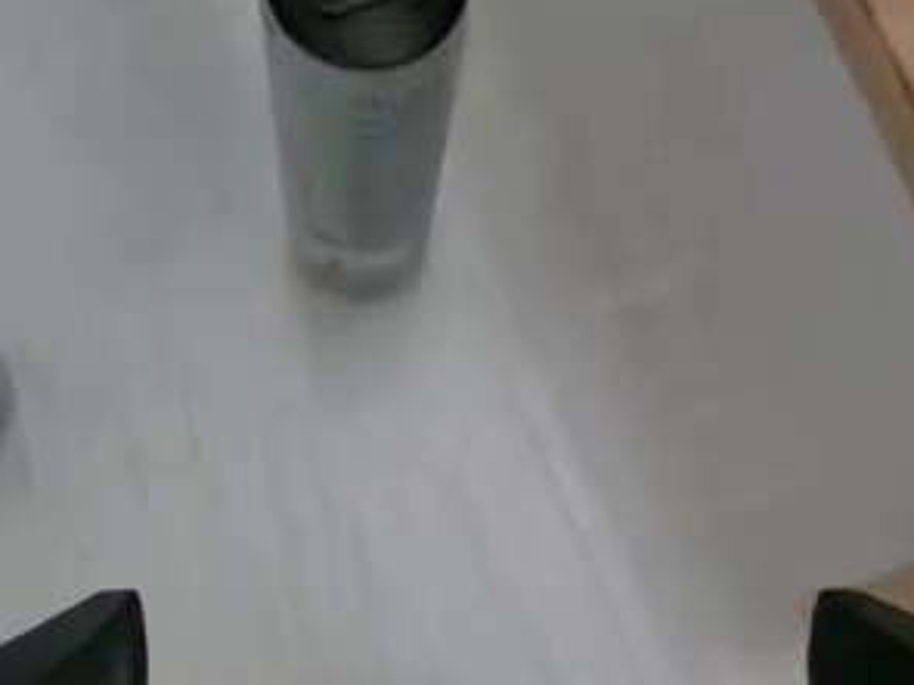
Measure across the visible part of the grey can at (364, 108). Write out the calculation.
Physical size ≈ 5.2 cm
Opposite edges: (274, 108), (450, 108)
Size in pixels = 450 − 274 = 176 px
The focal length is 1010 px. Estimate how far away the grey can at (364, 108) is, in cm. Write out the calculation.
Distance = focal length × physical size ÷ size in pixels = 1010 × 5.2 ÷ 176 = 29.8 cm
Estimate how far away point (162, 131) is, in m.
0.421
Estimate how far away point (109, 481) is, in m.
0.391
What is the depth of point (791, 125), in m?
0.434
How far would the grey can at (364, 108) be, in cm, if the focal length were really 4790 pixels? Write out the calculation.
Distance = focal length × physical size ÷ size in pixels = 4790 × 5.2 ÷ 176 = 141.5 cm
